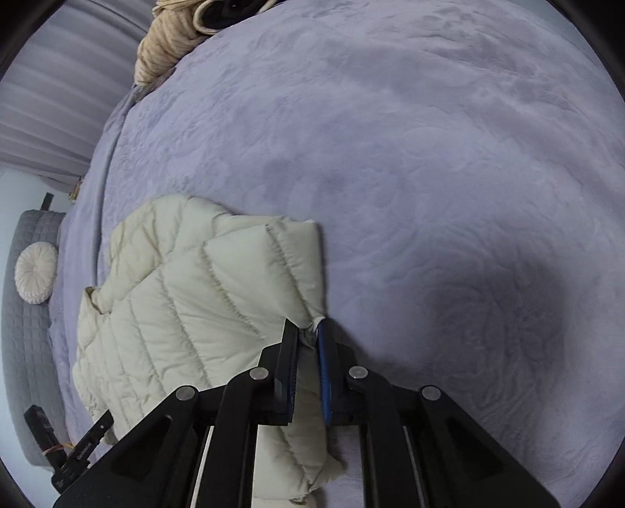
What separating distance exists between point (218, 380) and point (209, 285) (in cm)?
5.7

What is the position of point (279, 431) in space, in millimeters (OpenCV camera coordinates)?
(-14, 88, 104)

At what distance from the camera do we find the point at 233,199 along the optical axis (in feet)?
0.516

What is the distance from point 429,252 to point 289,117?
0.134 meters

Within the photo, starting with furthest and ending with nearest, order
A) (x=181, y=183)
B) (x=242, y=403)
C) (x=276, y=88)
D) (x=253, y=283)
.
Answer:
(x=181, y=183)
(x=276, y=88)
(x=253, y=283)
(x=242, y=403)

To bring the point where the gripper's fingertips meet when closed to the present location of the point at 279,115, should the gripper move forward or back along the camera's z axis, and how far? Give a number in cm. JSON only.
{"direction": "forward", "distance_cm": 2.6}

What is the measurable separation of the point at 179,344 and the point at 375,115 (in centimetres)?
18.7

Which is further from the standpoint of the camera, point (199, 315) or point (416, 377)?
point (199, 315)

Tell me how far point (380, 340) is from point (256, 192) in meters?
0.115

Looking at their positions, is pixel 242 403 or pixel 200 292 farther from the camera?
pixel 200 292

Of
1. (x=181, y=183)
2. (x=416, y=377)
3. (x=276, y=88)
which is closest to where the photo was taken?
(x=416, y=377)

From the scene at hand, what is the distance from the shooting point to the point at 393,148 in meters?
0.107

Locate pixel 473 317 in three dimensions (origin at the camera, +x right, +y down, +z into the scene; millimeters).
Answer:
(66, 21, 77)

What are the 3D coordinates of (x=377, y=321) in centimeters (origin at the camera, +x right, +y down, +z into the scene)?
(2.9, 2.4, 9.6)

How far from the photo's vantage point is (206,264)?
0.134 metres

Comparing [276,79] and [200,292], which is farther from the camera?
[276,79]

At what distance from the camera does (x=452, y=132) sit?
0.091 m

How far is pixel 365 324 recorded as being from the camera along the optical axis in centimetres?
9.8

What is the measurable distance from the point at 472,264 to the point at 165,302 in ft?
0.577

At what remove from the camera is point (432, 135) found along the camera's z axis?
0.097 m

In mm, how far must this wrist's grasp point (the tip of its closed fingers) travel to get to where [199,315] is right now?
66

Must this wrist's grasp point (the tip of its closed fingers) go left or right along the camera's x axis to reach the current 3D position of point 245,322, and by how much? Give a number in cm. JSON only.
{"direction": "left", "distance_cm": 3.3}

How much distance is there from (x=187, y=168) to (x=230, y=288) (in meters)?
0.157

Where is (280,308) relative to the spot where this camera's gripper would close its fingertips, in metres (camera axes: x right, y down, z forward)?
(-0.013, -0.017, -0.022)

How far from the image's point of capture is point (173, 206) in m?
0.158

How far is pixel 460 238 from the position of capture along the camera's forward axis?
83 millimetres

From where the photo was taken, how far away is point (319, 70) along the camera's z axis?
148mm
